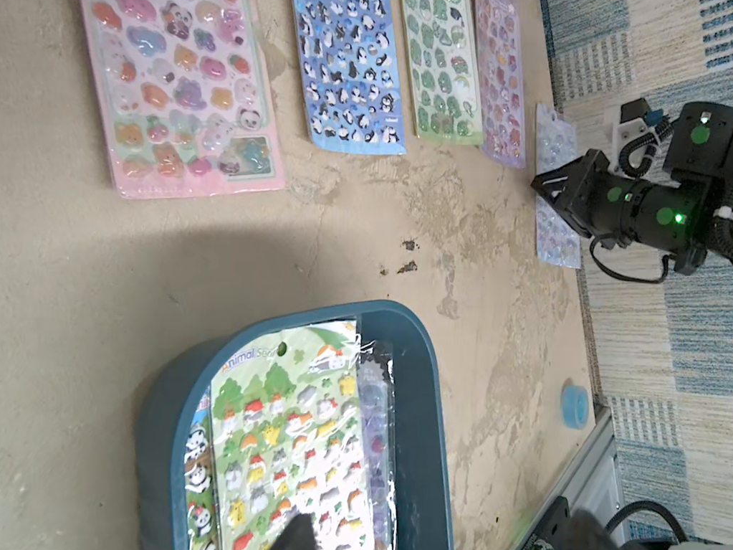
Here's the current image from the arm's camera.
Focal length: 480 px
Q: Please determine whether the blue tape roll seen at <575, 406> is closer to the camera than the teal storage box seen at <420, 437>. Write 1 for yes and 0 for no.
A: 0
Q: Please determine whether the surface at <210, 147> is closer to the camera than the surface at <641, 168>. Write 1 for yes and 0 for no.
A: 1
Q: Please determine whether the surface at <370, 320> is closer to the camera than the surface at <385, 210>. Write 1 for yes and 0 for no.
A: 1
Q: Please determine whether the surface at <570, 209> is closer to the camera than the surface at <170, 154>. Write 1 for yes and 0 for no.
A: 0
Q: How far off is the surface at <184, 95> from whoever took this picture? I need it in millimeters. Leave out the unit.
A: 267
